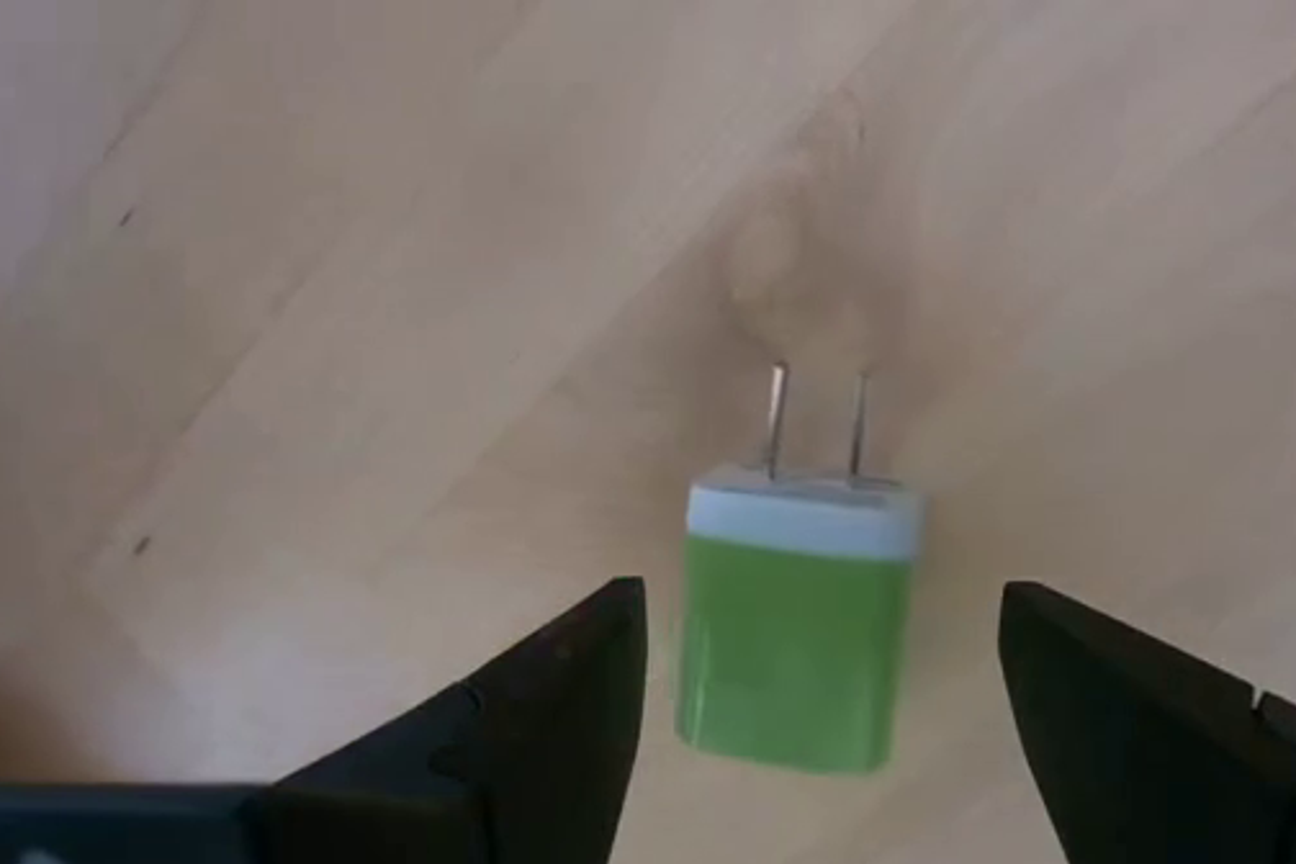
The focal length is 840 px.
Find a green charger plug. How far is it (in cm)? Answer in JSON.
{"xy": [803, 541], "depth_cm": 11.0}
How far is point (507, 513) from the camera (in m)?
0.153
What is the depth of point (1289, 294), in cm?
12.3
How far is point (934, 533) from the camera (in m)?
0.139
